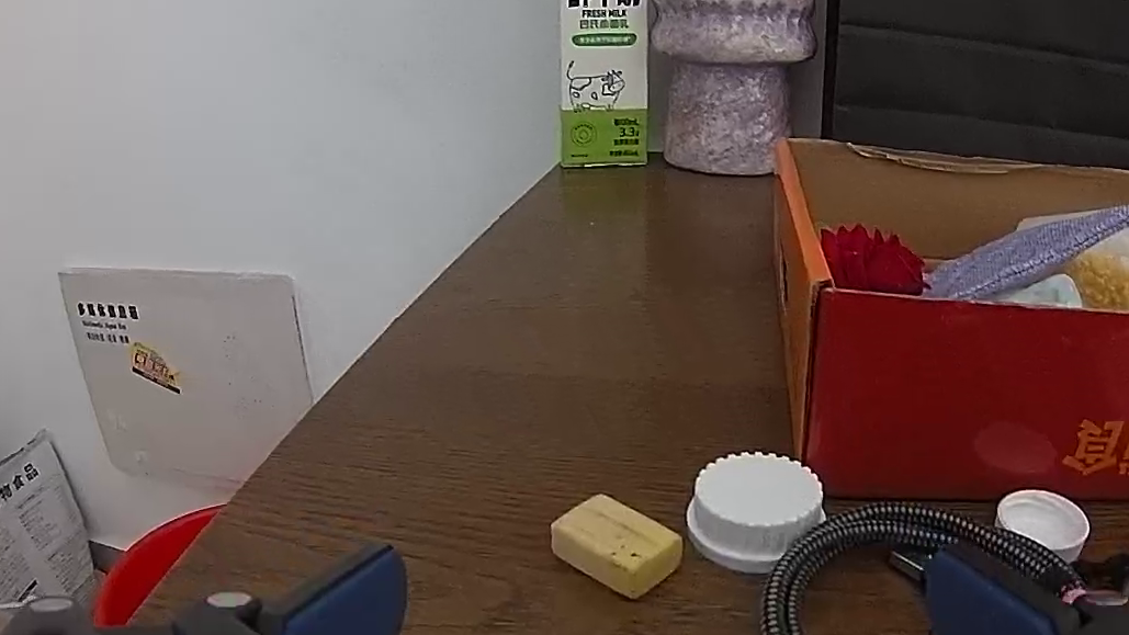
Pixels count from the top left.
- If every pixel's x were replaced by width minus x, which side would the red cardboard box at <915, 398> land on, right or left?
(1) left (2) right
- 1
- If an object at the centre and the red cardboard box at <915, 398> were listed from left to right, would the red cardboard box at <915, 398> be listed after or before the centre object?
(1) before (2) after
- 2
- If the camera panned right, would the large white ribbed cap at <751, 507>'s distance from the centre of the view grow?
(1) no (2) yes
- 1
